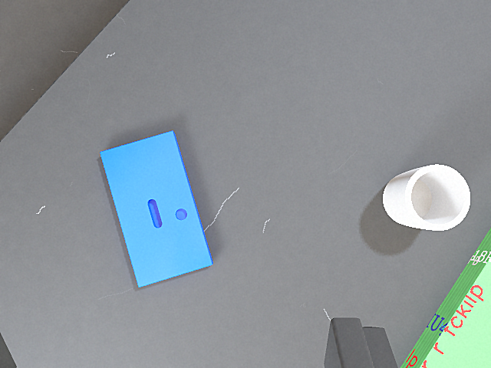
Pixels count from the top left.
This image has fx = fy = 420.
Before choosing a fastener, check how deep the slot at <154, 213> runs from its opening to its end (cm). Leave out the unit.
0.7

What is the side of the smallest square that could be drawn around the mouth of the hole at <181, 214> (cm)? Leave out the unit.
0.9

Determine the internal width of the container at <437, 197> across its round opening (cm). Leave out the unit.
3.7

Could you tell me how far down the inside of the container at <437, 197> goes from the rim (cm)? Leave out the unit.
4.4

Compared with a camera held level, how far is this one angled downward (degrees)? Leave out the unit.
86

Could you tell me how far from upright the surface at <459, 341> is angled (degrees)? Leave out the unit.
90

